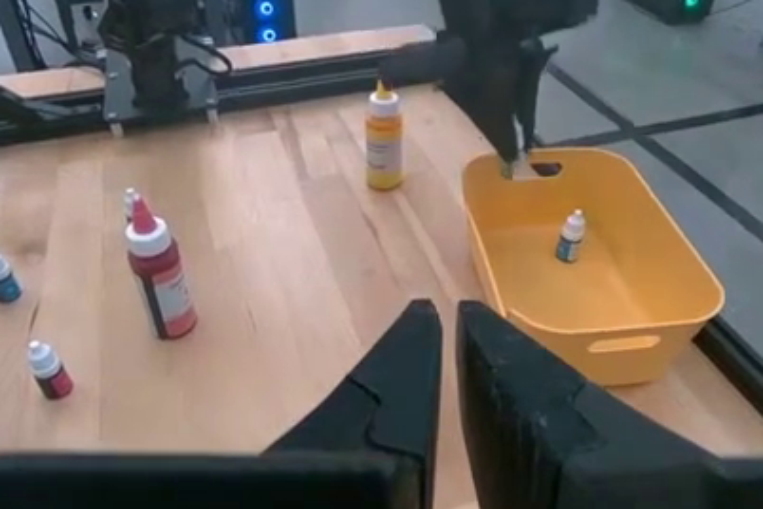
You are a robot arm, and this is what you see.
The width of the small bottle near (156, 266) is 3.1 centimetres.
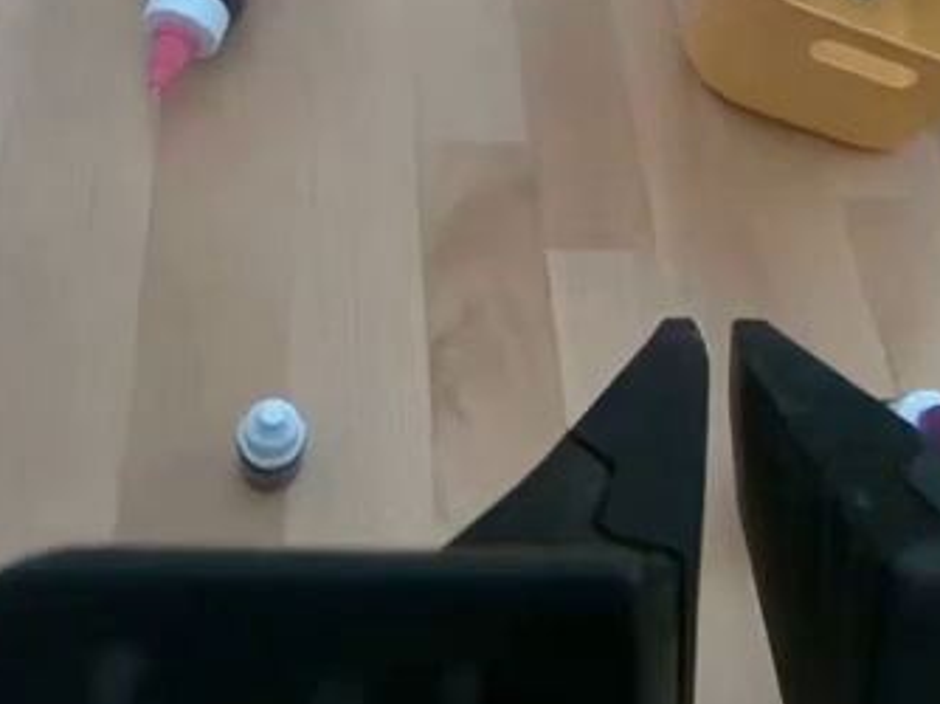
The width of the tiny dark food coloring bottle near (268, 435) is 1.9 centimetres.
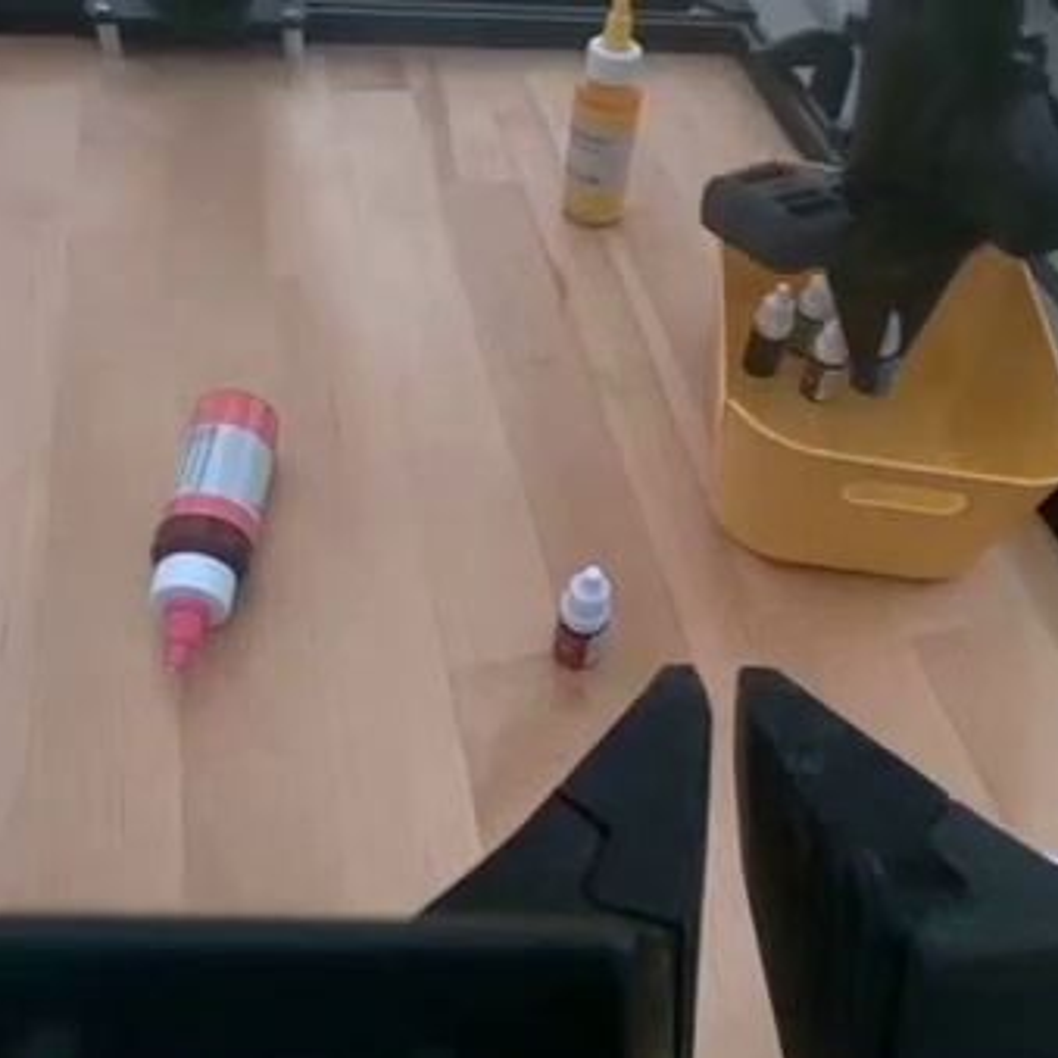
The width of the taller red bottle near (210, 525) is 3.2 centimetres.
